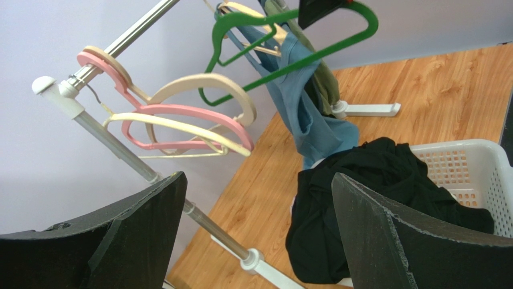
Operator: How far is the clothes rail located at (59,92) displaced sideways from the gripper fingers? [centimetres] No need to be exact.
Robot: 29 cm to the left
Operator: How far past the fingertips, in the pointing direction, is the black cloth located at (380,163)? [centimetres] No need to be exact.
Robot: around 20 cm
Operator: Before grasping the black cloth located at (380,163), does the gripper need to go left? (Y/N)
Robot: N
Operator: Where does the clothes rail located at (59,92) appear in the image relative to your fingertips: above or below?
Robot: above
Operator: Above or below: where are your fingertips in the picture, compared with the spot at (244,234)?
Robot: above
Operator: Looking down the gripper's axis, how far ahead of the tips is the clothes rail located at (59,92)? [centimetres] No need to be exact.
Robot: around 21 cm
